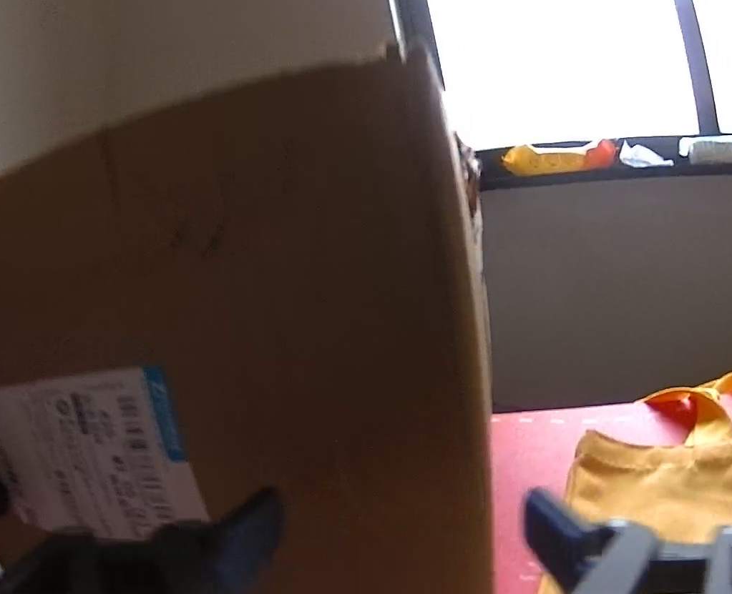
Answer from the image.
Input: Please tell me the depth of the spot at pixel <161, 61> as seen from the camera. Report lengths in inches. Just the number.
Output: 55.2
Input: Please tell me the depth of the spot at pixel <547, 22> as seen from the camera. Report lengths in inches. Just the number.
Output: 46.5
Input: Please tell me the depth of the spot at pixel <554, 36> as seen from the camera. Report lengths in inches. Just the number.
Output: 46.6
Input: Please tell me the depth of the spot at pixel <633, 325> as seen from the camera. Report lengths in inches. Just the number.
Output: 45.2
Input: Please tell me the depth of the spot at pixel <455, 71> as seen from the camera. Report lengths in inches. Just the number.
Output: 50.1
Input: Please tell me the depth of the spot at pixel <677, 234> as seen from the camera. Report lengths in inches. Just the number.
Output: 42.2
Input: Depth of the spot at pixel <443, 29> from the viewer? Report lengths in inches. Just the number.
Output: 49.4
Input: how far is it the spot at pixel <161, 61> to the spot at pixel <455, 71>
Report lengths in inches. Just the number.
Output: 33.6
